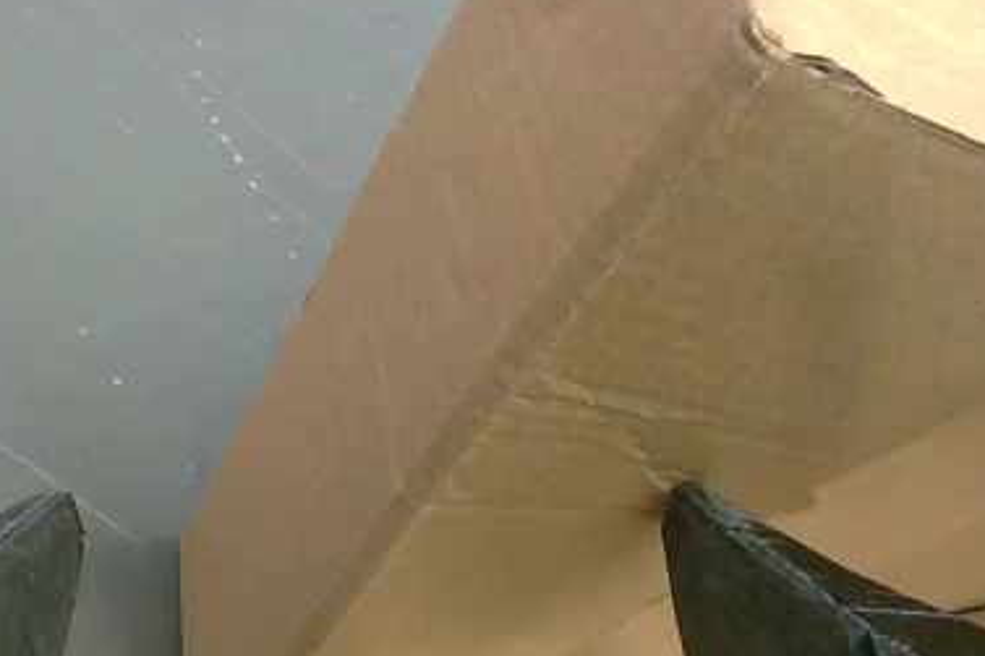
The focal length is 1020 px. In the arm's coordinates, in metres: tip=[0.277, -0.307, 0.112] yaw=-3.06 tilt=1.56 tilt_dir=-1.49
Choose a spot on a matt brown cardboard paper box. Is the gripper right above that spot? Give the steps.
Matt brown cardboard paper box: pixel (717, 213)
Going straight down, the gripper lands at: (367, 517)
Error right in the image ≈ 0.008 m
Error up in the image ≈ -0.003 m
Image right, in the arm's axes = (cos(yaw), sin(yaw)) = (cos(-3.06), sin(-3.06)) = (-0.997, -0.082)
Image up, in the arm's axes = (-sin(yaw), cos(yaw)) = (0.082, -0.997)
Move = error right × image right + error up × image up = 0.008 × (-0.997, -0.082) + (-0.003) × (0.082, -0.997) = (-0.008, 0.002) m
Goal = tip + move = (0.277, -0.307) + (-0.008, 0.002) = (0.269, -0.305) m
Length of the move = √((-0.008)² + 0.002²) = 0.008 m
Lined up (within 0.02 m)? 0.008 < 0.02, so yes
